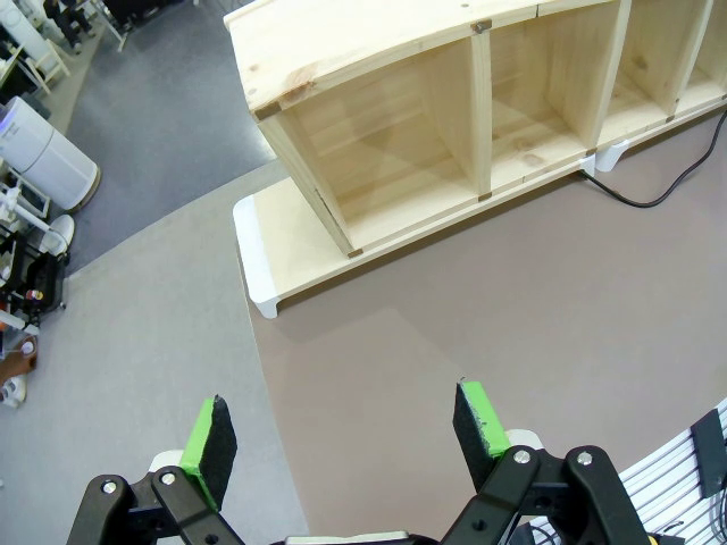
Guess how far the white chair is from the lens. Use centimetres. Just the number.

279.4

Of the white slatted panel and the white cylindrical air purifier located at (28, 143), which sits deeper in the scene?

white cylindrical air purifier

